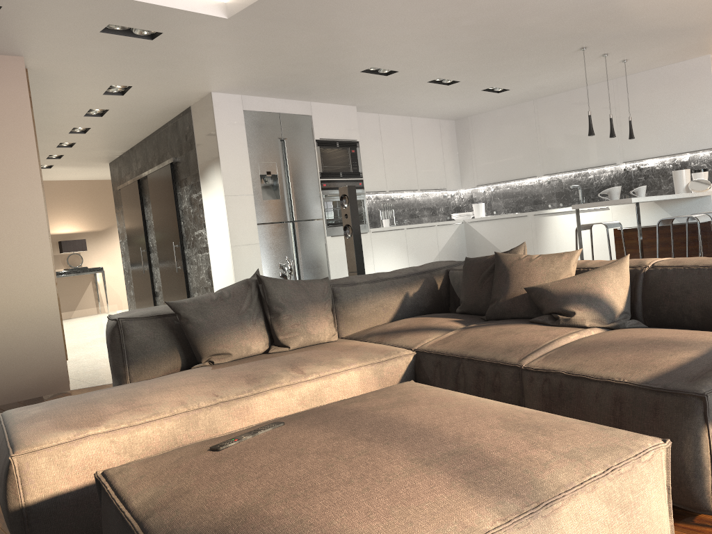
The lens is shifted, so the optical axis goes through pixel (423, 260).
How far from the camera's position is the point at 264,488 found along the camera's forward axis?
4.19 feet

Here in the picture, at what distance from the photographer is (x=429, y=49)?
5400 millimetres

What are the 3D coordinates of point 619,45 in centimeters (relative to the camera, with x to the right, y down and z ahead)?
(191, -210, 596)

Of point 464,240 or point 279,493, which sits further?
point 464,240

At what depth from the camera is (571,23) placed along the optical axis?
16.7ft

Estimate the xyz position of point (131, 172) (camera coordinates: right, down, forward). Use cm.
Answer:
(-416, -127, 874)

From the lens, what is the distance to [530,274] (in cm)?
303

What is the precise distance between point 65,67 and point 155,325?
3.17m

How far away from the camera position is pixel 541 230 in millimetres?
8014

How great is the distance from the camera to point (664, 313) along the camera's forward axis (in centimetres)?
262

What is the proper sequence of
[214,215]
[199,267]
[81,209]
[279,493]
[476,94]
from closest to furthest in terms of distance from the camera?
[279,493] → [214,215] → [199,267] → [476,94] → [81,209]

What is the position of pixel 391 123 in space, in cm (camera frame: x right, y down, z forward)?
(-42, -185, 824)

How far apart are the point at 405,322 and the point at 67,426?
168 centimetres

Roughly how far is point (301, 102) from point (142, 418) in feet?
17.4

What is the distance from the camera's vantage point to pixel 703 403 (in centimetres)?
173

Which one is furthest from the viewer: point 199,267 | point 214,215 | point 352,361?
point 199,267

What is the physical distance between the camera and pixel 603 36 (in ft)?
18.4

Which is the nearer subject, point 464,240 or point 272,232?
point 272,232

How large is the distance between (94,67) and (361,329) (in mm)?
3347

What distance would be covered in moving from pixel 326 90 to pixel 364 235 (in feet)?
5.91

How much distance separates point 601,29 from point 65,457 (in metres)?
5.11

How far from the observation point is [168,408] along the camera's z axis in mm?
2170
